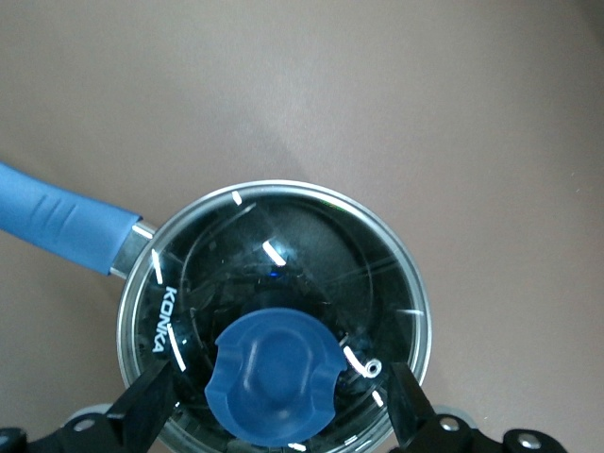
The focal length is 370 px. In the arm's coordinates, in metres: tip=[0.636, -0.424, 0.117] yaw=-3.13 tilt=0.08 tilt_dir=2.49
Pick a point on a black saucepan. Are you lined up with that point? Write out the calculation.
Black saucepan: pixel (273, 310)
Where the gripper would land: (281, 368)
Error right in the picture: about -0.004 m
Error up in the picture: about 0.026 m
Picture right, in the arm's axes = (cos(yaw), sin(yaw)) = (cos(-3.13), sin(-3.13)) = (-1.000, -0.012)
Picture up, in the arm's axes = (-sin(yaw), cos(yaw)) = (0.012, -1.000)
Move = error right * picture right + error up * picture up = -0.004 * (-1.000, -0.012) + 0.026 * (0.012, -1.000) = (0.004, -0.026) m
Goal = tip + move = (0.636, -0.424) + (0.004, -0.026) = (0.640, -0.450) m
Length of the move = sqrt(0.004^2 + (-0.026)^2) = 0.026 m
Lined up (within 0.02 m)? 0.026 >= 0.02, so no
